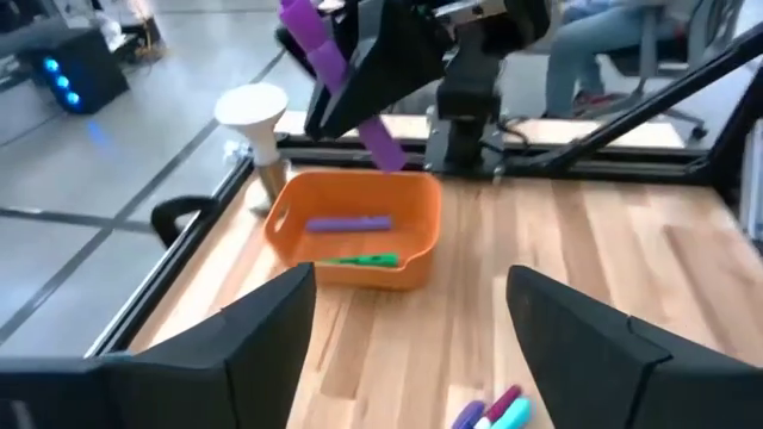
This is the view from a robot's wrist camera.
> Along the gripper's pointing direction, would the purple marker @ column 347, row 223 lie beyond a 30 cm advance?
Yes
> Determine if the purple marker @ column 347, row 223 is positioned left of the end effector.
Yes
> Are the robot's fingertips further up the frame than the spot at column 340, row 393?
Yes
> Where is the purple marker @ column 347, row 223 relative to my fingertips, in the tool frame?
Left by 6.3 cm, down by 13.7 cm and forward by 41.1 cm
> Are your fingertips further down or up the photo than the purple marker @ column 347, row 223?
Down
